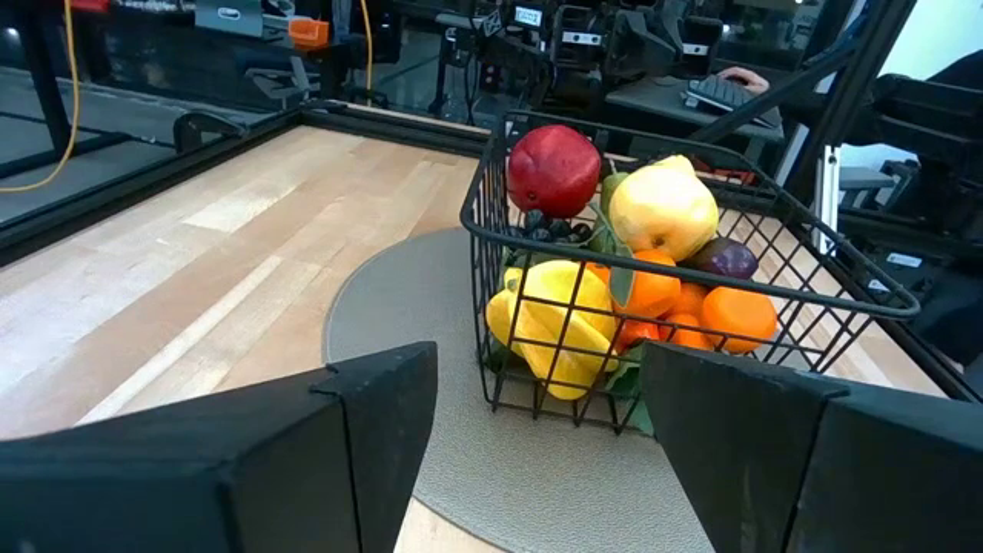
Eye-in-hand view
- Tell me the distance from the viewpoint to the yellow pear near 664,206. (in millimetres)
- 350 mm.
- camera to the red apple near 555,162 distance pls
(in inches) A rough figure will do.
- 17 in.
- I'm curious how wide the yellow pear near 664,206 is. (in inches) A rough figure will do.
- 3 in.
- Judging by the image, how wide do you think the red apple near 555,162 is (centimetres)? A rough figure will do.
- 8 cm.
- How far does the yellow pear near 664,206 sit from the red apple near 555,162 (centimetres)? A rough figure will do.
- 12 cm.
